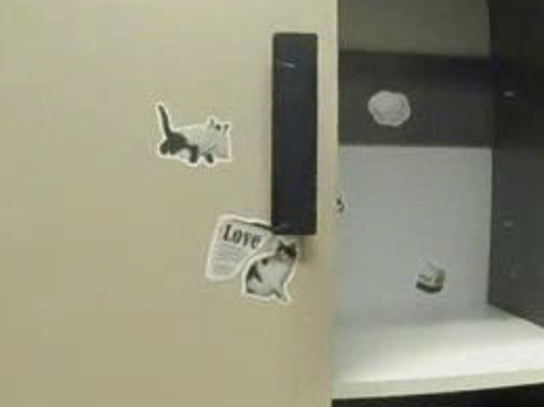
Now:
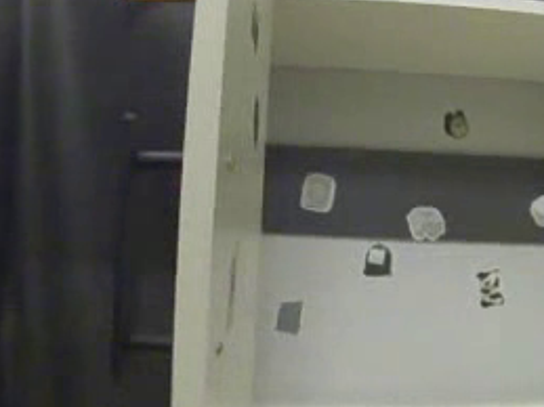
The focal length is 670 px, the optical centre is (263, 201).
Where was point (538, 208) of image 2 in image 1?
[378, 105]
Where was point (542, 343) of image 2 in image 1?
[393, 256]
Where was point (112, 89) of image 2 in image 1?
out of view
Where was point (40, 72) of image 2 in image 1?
out of view
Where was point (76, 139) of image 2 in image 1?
out of view
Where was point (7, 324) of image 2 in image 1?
out of view
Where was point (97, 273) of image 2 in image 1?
out of view
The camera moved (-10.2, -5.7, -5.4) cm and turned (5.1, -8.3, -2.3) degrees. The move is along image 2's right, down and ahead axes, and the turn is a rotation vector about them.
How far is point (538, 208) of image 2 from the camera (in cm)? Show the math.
Match in image 1: (378, 105)
Lens distortion: too large to triangulate
Estimated depth ≈ 81.1 cm
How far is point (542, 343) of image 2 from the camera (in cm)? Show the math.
Match in image 1: (393, 256)
Lens distortion: too large to triangulate
Estimated depth ≈ 80.8 cm
